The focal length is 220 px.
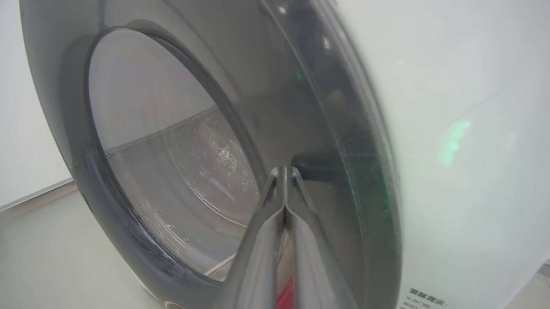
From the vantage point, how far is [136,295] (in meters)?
0.535

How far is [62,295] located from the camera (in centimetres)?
52.3

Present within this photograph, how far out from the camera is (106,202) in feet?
1.066

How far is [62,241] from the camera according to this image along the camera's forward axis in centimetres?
68.9

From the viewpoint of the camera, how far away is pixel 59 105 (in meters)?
0.263

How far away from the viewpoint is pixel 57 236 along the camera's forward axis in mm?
705

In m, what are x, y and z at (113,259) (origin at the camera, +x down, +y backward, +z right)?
(0.318, -0.631, -0.493)

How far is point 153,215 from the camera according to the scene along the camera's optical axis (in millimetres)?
345

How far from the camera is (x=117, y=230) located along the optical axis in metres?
0.331

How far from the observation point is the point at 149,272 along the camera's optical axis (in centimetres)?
32.6
